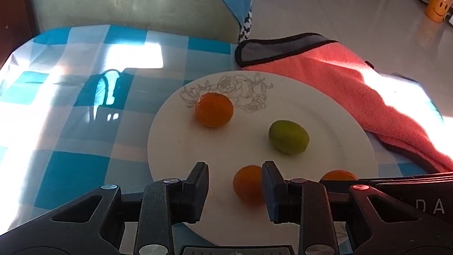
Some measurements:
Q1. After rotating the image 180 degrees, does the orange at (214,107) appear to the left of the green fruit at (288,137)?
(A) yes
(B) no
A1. B

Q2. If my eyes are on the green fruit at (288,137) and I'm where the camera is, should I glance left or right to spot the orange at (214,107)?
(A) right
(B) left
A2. B

